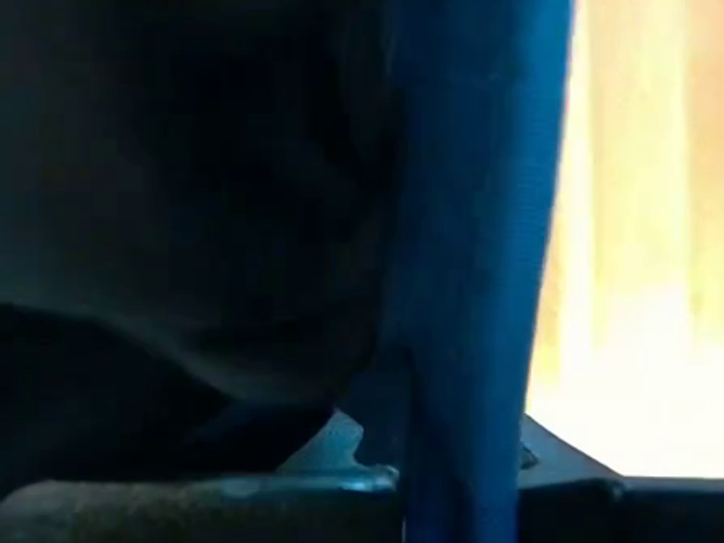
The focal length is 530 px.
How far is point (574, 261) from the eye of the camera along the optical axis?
0.648ft

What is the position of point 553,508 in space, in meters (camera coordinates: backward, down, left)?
(-0.047, 0.021, -0.017)

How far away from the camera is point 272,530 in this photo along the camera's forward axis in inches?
1.36

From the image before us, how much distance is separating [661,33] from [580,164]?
48 mm

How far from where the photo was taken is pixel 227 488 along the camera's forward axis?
0.035 meters

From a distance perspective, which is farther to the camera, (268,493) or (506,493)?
(506,493)

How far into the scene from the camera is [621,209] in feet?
0.608

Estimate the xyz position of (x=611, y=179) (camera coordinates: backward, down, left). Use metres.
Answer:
(-0.187, -0.033, -0.088)

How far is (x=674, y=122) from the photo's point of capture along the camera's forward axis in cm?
17.3

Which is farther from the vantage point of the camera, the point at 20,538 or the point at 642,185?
the point at 642,185

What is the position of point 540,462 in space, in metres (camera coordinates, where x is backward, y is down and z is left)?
(-0.061, 0.022, -0.021)

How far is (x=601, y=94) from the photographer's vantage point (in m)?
0.188

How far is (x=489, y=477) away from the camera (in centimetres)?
6.2

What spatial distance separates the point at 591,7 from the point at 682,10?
0.030m

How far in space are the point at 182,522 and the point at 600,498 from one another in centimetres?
3.1

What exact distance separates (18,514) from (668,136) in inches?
7.74

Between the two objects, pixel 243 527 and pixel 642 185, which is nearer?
pixel 243 527

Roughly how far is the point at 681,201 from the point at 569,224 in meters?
0.037

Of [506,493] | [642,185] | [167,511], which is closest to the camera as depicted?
[167,511]

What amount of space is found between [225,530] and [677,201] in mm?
184

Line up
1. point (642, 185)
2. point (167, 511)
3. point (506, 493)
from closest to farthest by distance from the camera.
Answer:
point (167, 511), point (506, 493), point (642, 185)

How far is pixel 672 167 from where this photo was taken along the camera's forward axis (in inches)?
6.85

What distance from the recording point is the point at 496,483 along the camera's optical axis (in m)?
0.060
